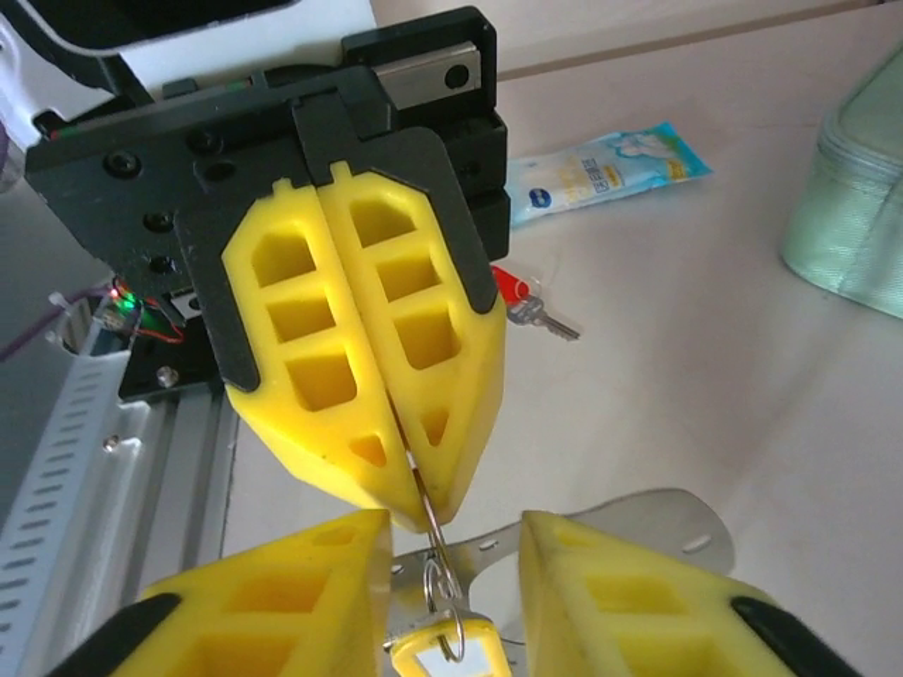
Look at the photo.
Which would a tape measure from the camera show a smaller reading for, the red key located at (525, 302) or the yellow key located at (431, 652)?
The yellow key

A list sorted from nearest to farthest from the camera puts the red key located at (525, 302) before the yellow key located at (431, 652). Is that order correct or wrong?
Wrong

In the camera's view, which way, right or left, should the red key located at (525, 302) be pushed to move it toward the gripper?
Left

